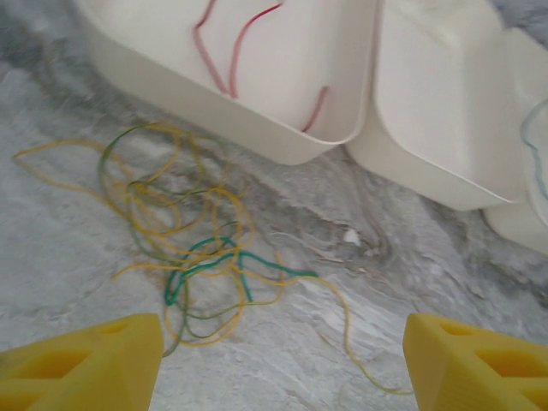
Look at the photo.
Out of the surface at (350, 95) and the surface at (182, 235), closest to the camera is the surface at (182, 235).
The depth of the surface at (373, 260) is 37.7 cm.
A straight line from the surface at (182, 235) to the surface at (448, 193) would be 31.6 cm long.
